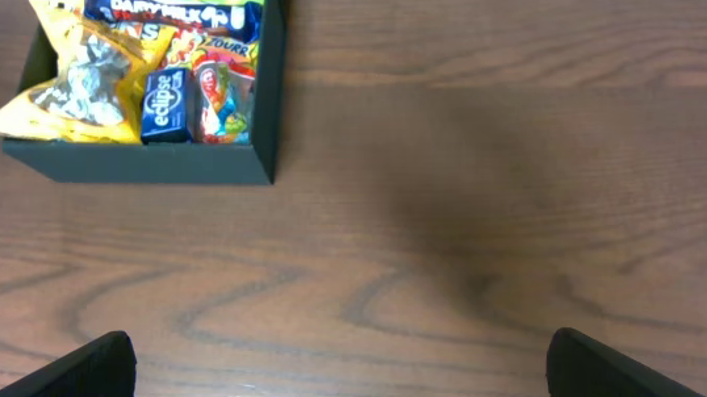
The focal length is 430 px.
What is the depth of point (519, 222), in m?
0.36
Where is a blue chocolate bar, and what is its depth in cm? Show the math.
Pixel: (168, 116)
Edges: (143, 105), (193, 105)
Apparent span = 193 - 143 = 50 px
True span ≈ 4.0 cm
Distance = focal length · true span / apparent span = 430 · 4.0 / 50 = 34.4 cm
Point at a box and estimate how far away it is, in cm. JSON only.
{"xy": [179, 163], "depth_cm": 34.2}
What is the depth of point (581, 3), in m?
0.43
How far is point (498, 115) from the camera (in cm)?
39.4
